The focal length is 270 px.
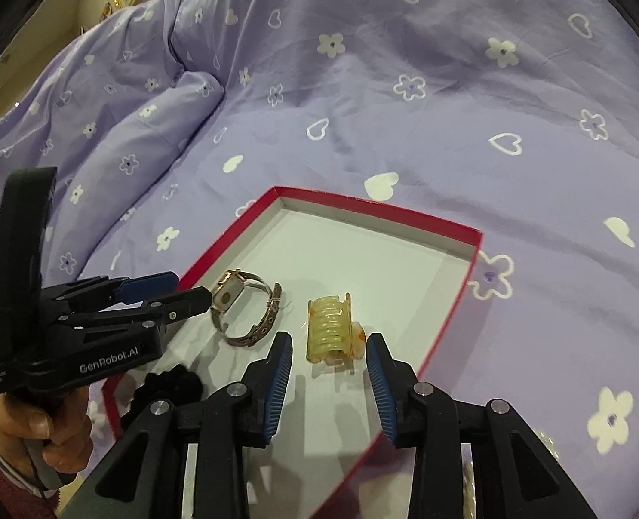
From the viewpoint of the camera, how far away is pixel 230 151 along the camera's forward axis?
41.1 centimetres

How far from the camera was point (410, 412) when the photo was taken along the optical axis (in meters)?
0.07

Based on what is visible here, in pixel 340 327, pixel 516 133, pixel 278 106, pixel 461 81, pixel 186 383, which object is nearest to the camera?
pixel 340 327

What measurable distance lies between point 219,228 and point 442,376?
27.1cm

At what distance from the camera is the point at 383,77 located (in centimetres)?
28.8

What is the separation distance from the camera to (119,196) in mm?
433

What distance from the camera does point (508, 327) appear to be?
131 millimetres

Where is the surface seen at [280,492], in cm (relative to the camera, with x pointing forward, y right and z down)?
(10.9, -2.4, 13.6)

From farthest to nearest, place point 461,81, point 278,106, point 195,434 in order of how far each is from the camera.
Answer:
point 278,106 > point 461,81 > point 195,434

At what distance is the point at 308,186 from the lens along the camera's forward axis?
290 mm

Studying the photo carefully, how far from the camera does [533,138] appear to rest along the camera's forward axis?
18.7cm

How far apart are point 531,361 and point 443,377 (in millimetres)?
58

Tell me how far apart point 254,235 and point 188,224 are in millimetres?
126

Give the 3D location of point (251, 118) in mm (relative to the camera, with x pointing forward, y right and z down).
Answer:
(430, -126, -261)

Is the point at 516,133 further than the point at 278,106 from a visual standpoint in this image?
No

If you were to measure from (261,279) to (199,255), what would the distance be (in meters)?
0.11

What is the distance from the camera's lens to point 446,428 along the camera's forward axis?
0.06m

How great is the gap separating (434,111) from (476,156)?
0.09 m

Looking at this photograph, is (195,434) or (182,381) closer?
(195,434)

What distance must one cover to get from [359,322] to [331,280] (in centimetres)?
4.3

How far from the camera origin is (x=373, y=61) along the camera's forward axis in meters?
0.29

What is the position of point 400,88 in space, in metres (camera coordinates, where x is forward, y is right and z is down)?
(0.280, 0.103, -0.222)

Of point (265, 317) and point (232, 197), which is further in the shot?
point (232, 197)
